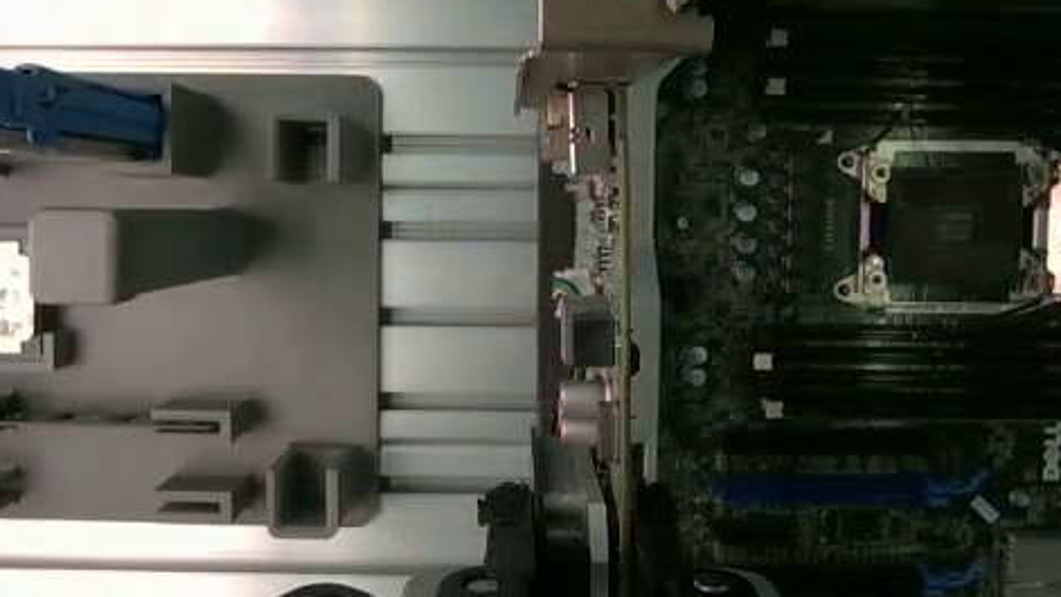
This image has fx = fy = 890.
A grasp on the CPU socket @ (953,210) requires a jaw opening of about 8.1 cm.
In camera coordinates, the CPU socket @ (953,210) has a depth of 38.4 cm.
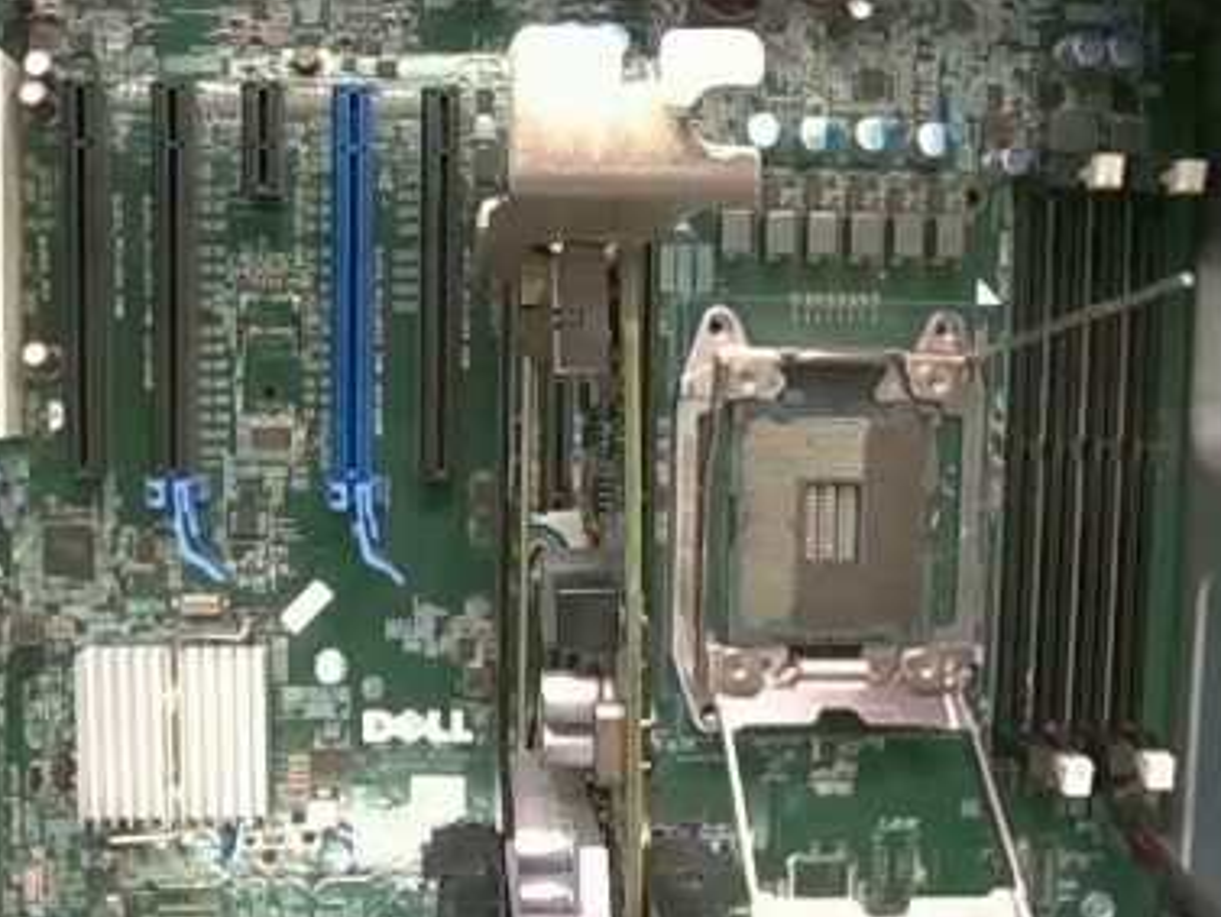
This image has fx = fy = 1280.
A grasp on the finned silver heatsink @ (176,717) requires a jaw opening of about 4.3 cm.
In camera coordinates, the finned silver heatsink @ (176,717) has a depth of 29.8 cm.
